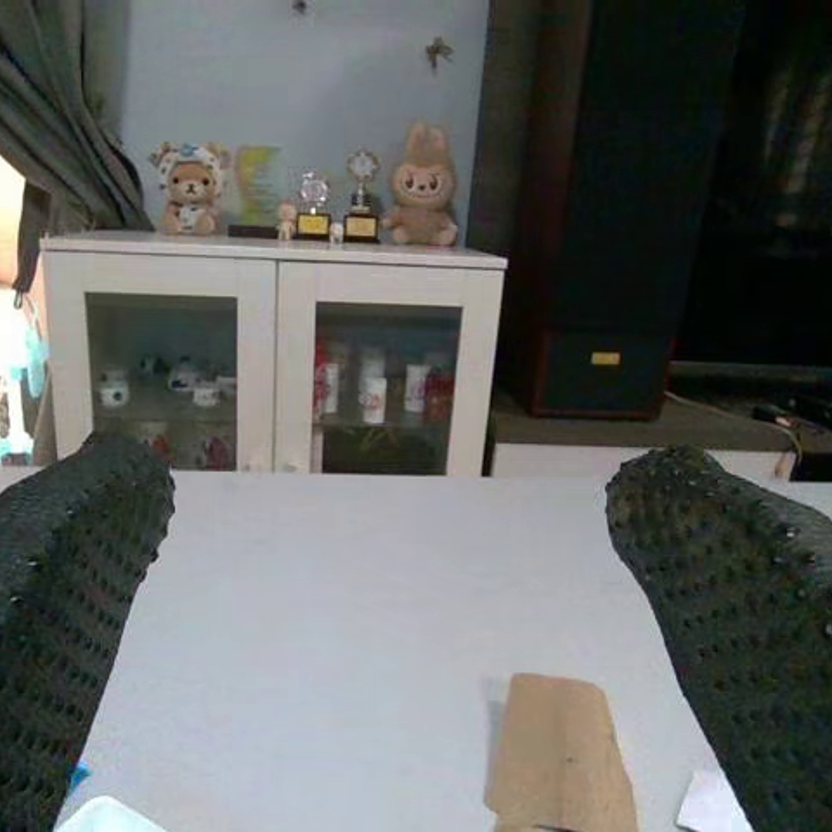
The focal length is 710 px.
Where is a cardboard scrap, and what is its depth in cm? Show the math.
Pixel: (552, 754)
Opposite edges: (487, 752), (621, 752)
Apparent span = 621 − 487 = 134 px
True span ≈ 6.3 cm
Depth = focal length × true span ÷ apparent span = 710 × 6.3 ÷ 134 = 33.4 cm
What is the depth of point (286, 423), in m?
1.11
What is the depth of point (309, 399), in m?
1.10
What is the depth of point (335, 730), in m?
0.34
